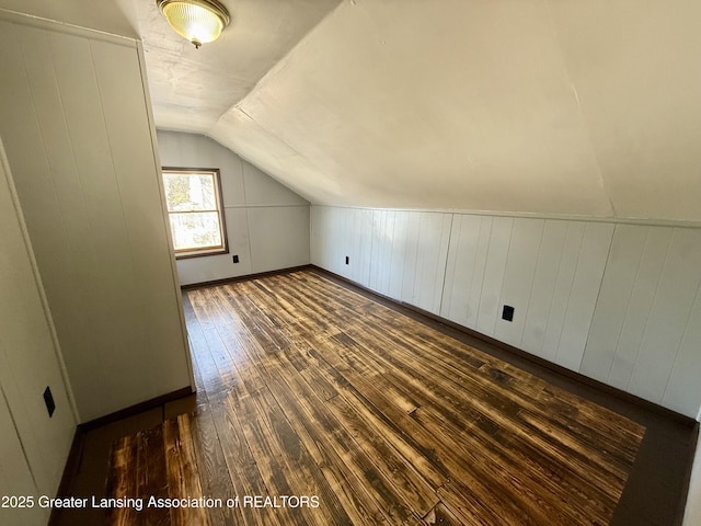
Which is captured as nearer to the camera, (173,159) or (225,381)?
(225,381)

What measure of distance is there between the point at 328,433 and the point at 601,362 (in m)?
2.02

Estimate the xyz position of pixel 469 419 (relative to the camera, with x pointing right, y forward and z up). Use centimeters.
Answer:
(75, 170, -98)

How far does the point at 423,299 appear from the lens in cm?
314

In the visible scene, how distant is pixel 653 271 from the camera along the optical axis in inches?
67.8

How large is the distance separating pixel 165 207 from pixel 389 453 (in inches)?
75.1

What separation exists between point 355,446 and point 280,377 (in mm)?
810

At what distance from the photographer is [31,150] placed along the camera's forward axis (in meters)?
1.27

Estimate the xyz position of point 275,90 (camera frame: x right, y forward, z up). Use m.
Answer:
(-0.55, 1.97, 1.26)

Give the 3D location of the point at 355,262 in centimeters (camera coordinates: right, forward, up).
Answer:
(8, 413, 1)

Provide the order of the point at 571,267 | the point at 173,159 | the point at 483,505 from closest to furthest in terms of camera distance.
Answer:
the point at 483,505 < the point at 571,267 < the point at 173,159

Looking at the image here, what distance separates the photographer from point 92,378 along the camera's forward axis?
1.58 m

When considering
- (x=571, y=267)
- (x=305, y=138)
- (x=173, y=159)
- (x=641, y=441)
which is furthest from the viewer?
(x=173, y=159)

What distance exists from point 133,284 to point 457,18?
2.09 metres

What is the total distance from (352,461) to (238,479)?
1.86 feet

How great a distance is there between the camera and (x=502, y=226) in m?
2.38

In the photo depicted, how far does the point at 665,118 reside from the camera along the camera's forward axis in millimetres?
1047

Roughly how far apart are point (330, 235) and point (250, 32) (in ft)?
10.7

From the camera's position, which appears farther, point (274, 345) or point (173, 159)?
point (173, 159)

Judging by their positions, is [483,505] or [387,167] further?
[387,167]

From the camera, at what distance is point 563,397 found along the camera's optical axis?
1.92 meters

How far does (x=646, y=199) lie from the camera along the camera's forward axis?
5.07 feet

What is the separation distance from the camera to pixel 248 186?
166 inches
